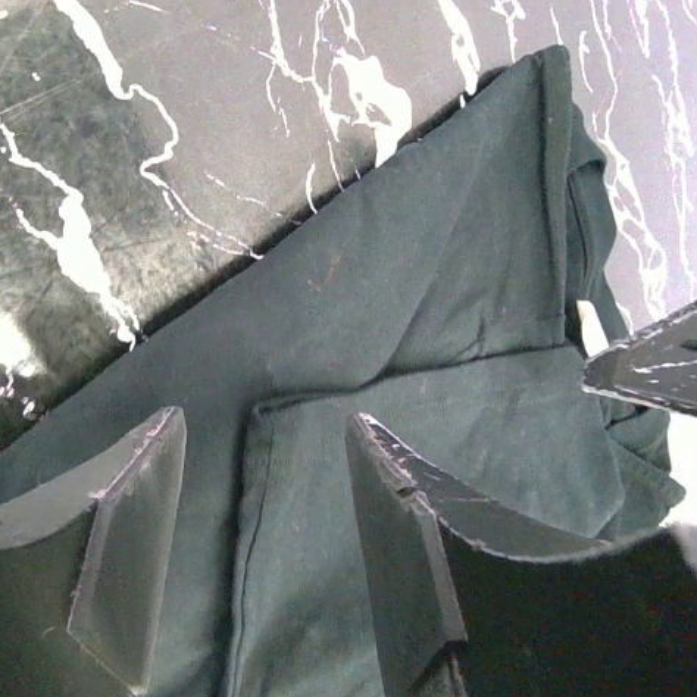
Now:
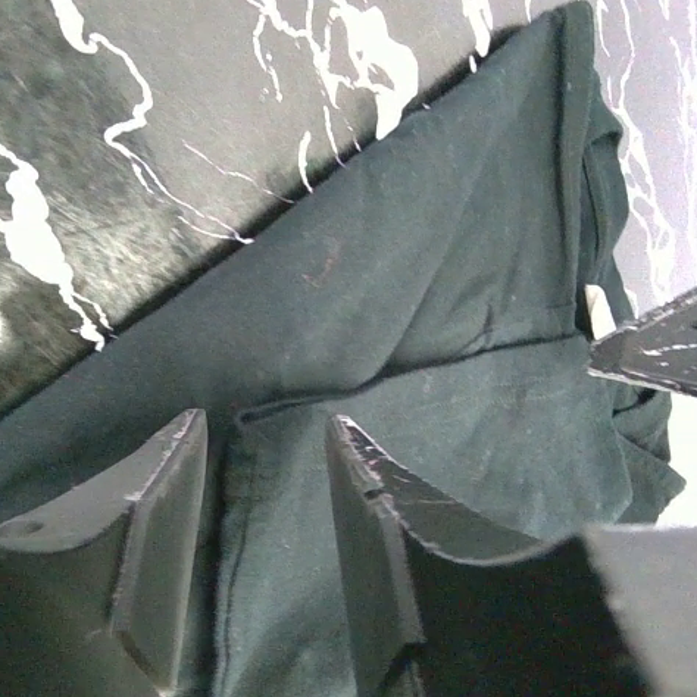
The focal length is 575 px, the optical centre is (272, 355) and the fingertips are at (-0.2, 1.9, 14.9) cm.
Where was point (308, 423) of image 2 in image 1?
[318, 417]
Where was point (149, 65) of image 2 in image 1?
[176, 108]
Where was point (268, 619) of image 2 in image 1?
[279, 595]
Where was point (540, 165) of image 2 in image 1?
[526, 190]
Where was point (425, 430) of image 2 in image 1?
[423, 428]
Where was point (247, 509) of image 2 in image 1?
[263, 492]
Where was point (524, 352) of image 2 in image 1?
[516, 359]
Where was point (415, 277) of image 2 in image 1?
[410, 288]
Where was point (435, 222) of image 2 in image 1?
[428, 240]
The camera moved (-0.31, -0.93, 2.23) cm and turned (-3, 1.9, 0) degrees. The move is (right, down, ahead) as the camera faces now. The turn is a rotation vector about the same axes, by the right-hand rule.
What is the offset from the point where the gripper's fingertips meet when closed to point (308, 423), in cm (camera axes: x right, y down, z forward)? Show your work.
Match in image 1: (318, 417)
Lens distortion: small
With the camera's turn undone = (318, 417) rotated by (3, -1.9, 0) degrees = (299, 387)
Parallax in y = 387 - 423 = -36 px
Pixels from centre = 387 - 355 = 32 px
Depth = (focal length * move down - pixels from centre * move ahead) / parallax = (575 * (-0.93) - 32 * 2.23) / (-36) = (-534.75 - 71.36) / (-36) = -606.11 / (-36) = 16.8 cm
Right of the camera = (x - centre x) * depth / focal length = (308 - 272) * 16.8 / 575 = 1.1 cm
Down from the camera = (y - centre y) * depth / focal length = (423 - 355) * 16.8 / 575 = 2.0 cm
Offset = (right, down, depth) - fingertips = (1.1, 2.0, 16.8) - (-0.2, 1.9, 14.9) = (1.3, 0.1, 1.9) cm
Between the fingers? maybe
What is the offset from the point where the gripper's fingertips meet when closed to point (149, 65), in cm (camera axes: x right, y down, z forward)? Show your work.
Match in image 1: (176, 108)
Lens distortion: small
With the camera's turn undone = (176, 108) rotated by (3, -1.9, 0) degrees = (154, 70)
Parallax in x = 154 - 149 = 5 px, too small to triangulate
Depth ~ 14.7 cm
Right of the camera = (x - centre x) * depth / focal length = (149 - 272) * 14.7 / 575 = -3.1 cm
Down from the camera = (y - centre y) * depth / focal length = (65 - 355) * 14.7 / 575 = -7.4 cm
Offset = (right, down, depth) - fingertips = (-3.1, -7.4, 14.7) - (-0.2, 1.9, 14.9) = (-2.9, -9.3, -0.2) cm
Between the fingers? no
